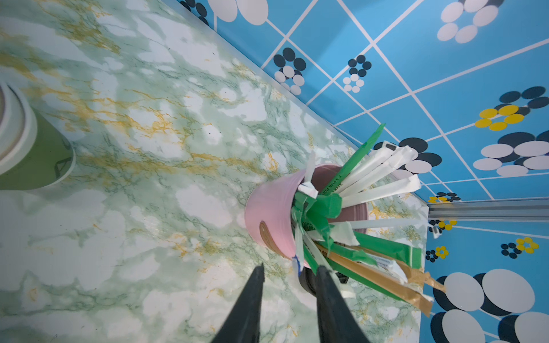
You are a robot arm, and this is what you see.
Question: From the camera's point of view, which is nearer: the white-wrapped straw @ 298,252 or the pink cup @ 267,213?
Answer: Going with the white-wrapped straw.

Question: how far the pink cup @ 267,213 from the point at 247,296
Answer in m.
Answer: Estimated: 0.15m.

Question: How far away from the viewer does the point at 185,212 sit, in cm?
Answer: The point at 185,212 sits about 27cm away.

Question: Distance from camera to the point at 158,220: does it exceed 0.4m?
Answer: no

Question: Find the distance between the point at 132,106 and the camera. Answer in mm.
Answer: I'd estimate 267mm.

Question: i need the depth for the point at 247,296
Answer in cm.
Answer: Somewhere near 8cm.

